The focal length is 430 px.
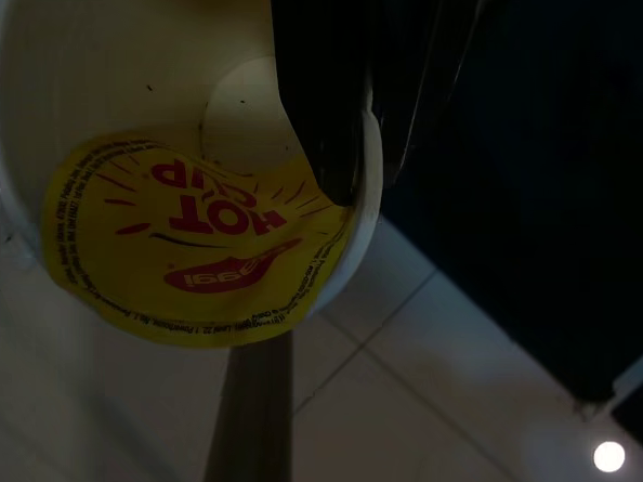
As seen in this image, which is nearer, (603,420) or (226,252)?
(226,252)

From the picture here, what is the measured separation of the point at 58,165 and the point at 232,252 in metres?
0.05

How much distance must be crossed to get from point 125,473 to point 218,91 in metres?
0.92

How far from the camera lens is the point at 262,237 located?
11.7 cm

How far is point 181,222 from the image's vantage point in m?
0.12

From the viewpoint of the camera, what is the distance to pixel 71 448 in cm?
83.8

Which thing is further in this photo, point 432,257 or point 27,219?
point 432,257

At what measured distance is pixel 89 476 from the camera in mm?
843

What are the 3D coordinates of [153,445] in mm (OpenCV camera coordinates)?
(-328, 399, 824)

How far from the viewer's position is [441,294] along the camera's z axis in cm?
70.8

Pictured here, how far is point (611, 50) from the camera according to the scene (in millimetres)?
622

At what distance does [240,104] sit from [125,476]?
3.025 ft

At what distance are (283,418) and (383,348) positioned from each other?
1.647 ft

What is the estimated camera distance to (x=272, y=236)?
0.12 meters

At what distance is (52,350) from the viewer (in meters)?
0.81

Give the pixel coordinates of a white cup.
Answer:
(130, 101)

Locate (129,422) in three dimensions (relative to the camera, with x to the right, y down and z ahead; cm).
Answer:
(-37.4, 35.5, 82.3)

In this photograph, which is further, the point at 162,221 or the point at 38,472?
the point at 38,472
